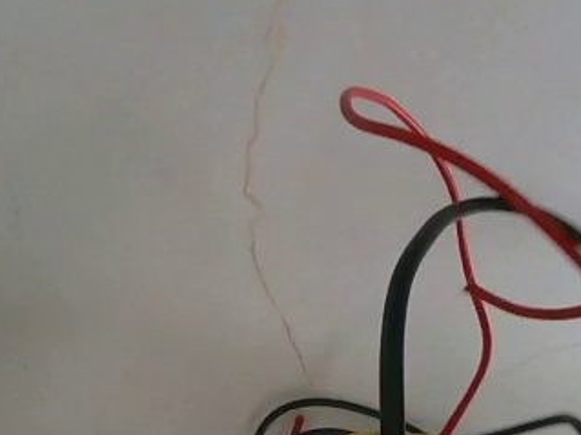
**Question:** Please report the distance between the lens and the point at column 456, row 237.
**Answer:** ~31.1 centimetres

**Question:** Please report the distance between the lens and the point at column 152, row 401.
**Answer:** ~28.8 centimetres

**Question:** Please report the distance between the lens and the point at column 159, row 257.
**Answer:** ~30.2 centimetres

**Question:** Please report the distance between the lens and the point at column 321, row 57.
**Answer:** ~32.9 centimetres

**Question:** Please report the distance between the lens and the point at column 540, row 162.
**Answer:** ~32.2 centimetres

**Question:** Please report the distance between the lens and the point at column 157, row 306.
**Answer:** ~29.8 centimetres

